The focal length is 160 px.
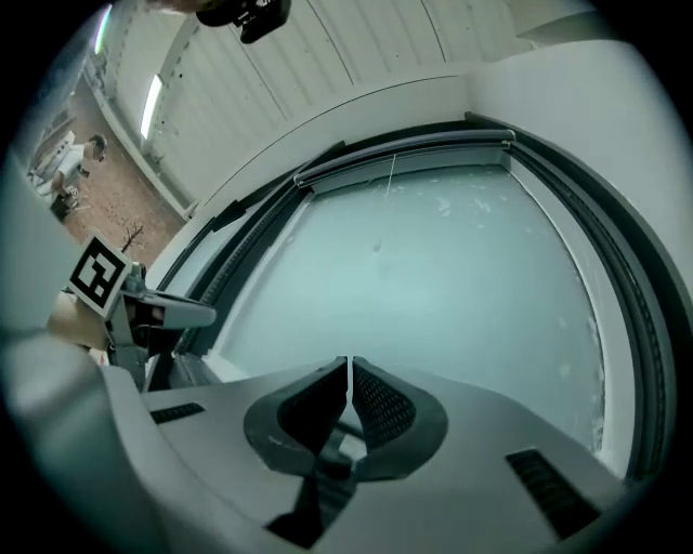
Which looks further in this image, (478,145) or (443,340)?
(478,145)

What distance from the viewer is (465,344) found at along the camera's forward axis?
163mm

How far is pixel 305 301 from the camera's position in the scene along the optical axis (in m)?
0.311

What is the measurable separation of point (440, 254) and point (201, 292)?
0.569 metres

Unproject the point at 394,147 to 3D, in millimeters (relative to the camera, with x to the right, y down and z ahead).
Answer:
(146, -416, 435)

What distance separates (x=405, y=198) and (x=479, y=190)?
0.625ft

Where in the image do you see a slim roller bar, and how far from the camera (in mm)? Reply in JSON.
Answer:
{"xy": [407, 144], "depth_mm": 416}

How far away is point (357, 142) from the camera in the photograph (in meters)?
1.000

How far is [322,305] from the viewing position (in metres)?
0.288

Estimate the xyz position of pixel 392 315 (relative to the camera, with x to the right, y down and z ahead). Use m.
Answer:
(0.062, 0.056, 0.226)

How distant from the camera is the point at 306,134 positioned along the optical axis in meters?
1.043

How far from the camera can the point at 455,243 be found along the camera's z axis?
9.98 inches

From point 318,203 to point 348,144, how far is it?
84.3 centimetres

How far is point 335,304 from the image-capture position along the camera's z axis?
0.913ft

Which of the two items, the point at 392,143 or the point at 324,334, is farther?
the point at 392,143

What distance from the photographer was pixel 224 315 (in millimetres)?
376

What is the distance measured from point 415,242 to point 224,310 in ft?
1.633

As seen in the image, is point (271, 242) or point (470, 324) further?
point (271, 242)
